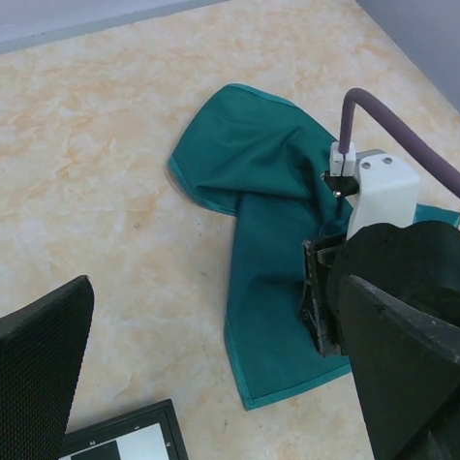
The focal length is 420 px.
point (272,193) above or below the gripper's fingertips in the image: above
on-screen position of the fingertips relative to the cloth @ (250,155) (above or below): below
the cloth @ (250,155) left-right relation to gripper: right
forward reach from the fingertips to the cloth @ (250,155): 29.0 cm
